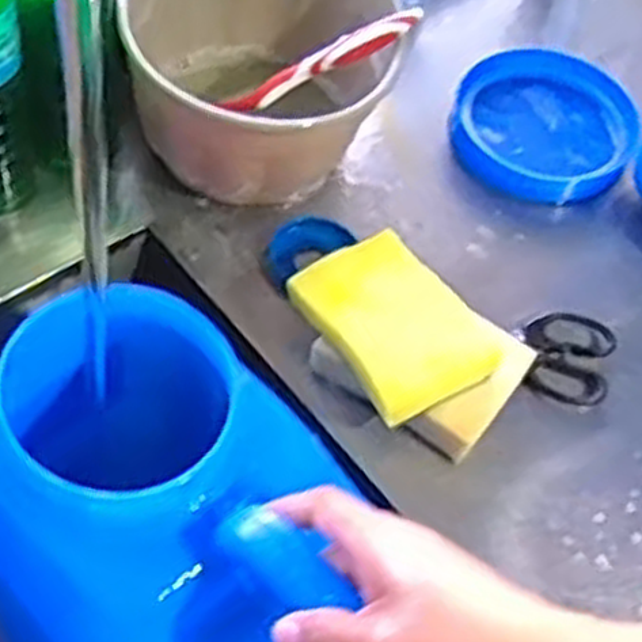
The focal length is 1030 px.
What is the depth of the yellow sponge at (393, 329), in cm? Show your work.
Opposite edges: (342, 247), (459, 394)
Actual size ≈ 10.4 cm
Size in the image = √((459 - 342)² + (394 - 247)²) = 188 px
Distance from the camera = focal length × actual size / size in the image = 1030 × 10.4 / 188 = 57.0 cm
